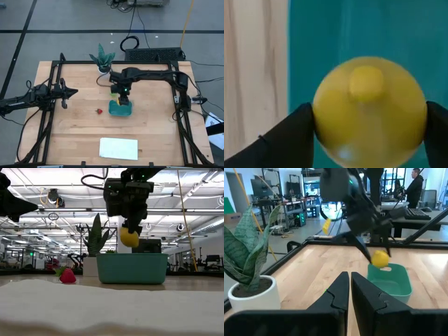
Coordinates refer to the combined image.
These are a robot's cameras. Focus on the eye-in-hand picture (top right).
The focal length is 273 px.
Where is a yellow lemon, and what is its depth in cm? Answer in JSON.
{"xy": [367, 113], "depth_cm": 8.8}
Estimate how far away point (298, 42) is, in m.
0.183
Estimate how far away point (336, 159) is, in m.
0.098
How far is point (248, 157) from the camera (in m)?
0.063
